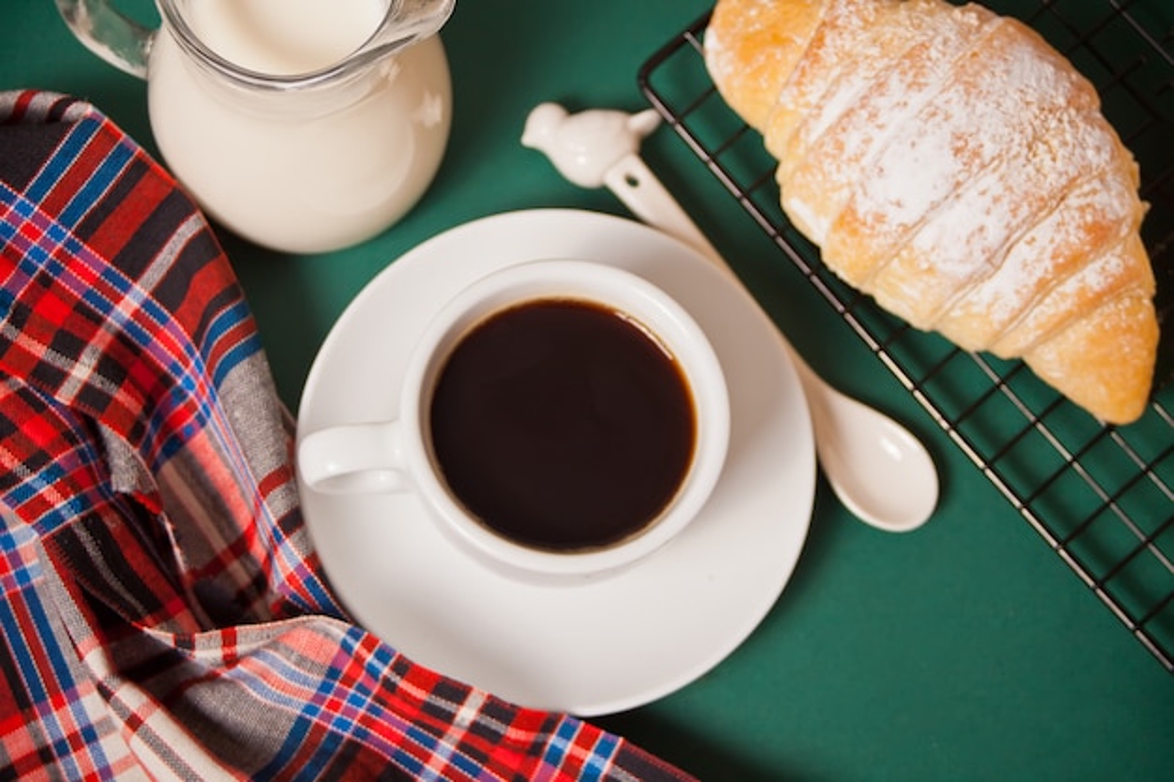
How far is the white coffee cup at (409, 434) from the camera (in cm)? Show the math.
Opposite edges: (297, 445), (728, 445)
True size across the view ≈ 12.1 cm
Size in the image = 728 - 297 = 431 px
Focal length ≈ 2340 px
Depth = focal length · true size / size in the image = 2340 · 12.1 / 431 = 65.7 cm
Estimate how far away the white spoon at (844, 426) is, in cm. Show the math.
Opposite edges: (556, 102), (928, 520)
True size across the view ≈ 17.5 cm
Size in the image = √((928 - 556)² + (520 - 102)²) = 560 px
Depth = focal length · true size / size in the image = 2340 · 17.5 / 560 = 73.1 cm
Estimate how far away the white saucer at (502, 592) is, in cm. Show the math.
Opposite edges: (297, 463), (815, 463)
True size across the view ≈ 15.4 cm
Size in the image = 815 - 297 = 518 px
Depth = focal length · true size / size in the image = 2340 · 15.4 / 518 = 69.6 cm
